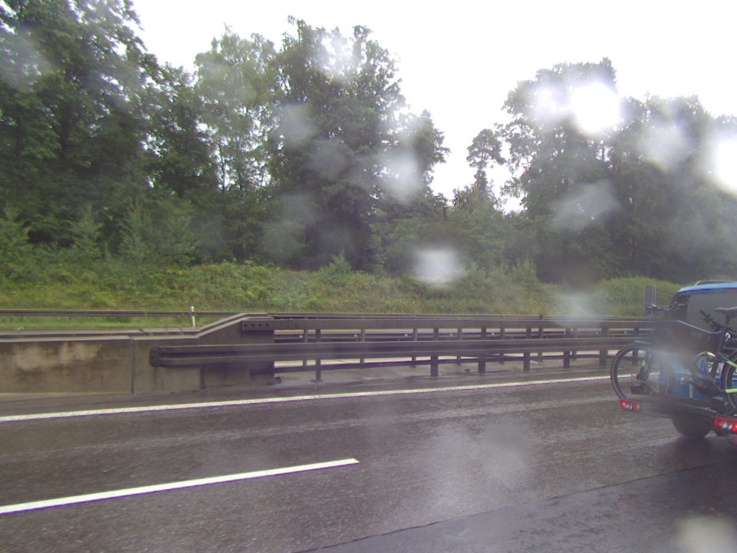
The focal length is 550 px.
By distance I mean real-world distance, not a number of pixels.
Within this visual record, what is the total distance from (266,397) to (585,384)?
17.6ft

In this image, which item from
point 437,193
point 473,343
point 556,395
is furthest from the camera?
point 437,193

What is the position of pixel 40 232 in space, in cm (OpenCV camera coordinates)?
(-2229, -283, 4024)

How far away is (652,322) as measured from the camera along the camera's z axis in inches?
210

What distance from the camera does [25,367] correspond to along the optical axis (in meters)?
8.38

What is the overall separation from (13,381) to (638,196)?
63757 mm

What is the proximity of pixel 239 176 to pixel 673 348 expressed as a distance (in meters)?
44.5

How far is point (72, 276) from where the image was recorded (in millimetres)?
32850

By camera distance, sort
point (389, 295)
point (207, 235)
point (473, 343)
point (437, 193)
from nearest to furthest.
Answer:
point (473, 343)
point (389, 295)
point (207, 235)
point (437, 193)

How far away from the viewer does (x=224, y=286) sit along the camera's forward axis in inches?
1419

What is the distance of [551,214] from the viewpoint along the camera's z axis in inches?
2457

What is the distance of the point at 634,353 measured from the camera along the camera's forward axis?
5384 mm

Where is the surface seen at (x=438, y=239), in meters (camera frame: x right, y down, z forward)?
(7.26, -3.62, 56.61)

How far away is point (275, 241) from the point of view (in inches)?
1809

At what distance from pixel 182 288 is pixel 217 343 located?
2661 cm

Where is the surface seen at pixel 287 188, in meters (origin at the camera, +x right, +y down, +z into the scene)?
(-7.58, -7.97, 53.99)

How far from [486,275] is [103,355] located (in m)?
40.8

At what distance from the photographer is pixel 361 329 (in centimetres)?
1279

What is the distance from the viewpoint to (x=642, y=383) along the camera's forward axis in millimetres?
5100

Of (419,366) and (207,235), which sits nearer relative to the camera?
(419,366)

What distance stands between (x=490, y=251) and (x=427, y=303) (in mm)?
16938

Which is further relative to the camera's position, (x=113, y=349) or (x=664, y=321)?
(x=113, y=349)
